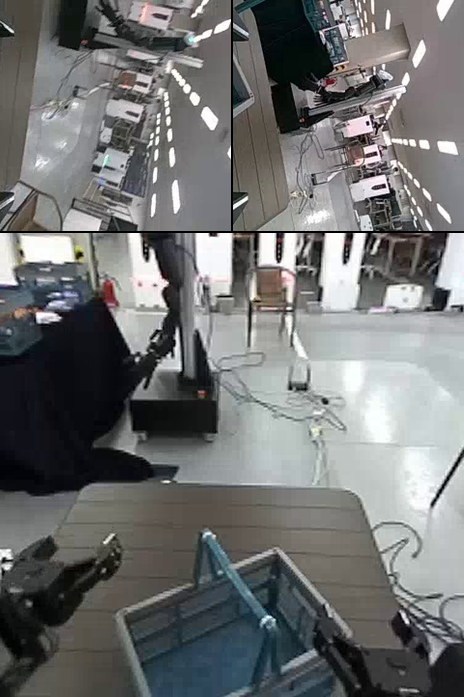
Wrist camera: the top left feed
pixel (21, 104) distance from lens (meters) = 0.69
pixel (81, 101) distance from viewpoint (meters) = 3.65
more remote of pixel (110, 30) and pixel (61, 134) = pixel (61, 134)
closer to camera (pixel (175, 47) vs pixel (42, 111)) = pixel (175, 47)
